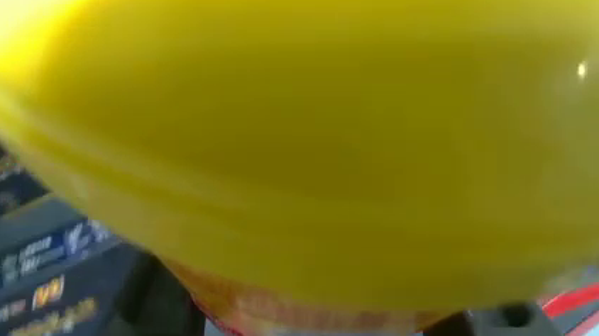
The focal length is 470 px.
Which object lies further away from the lens, point (30, 265) or point (13, 182)? Answer: Point (13, 182).
What's the front-to-back distance from point (31, 316) to point (57, 209), relative to the camera, in m? Roughly is fine. Answer: 0.16 m.
How far apart, point to point, are point (74, 312) and point (30, 265), in m? Roughly is fine. Answer: 0.05 m.
please estimate depth for point (22, 292)
(Unit: m) Roughly is fine. Answer: 0.26 m.
What's the camera's distance to point (67, 306), in m? Roughly is fine. Answer: 0.29 m.
What's the camera depth reading for point (74, 312), in m? Roughly is fine. Answer: 0.29 m.
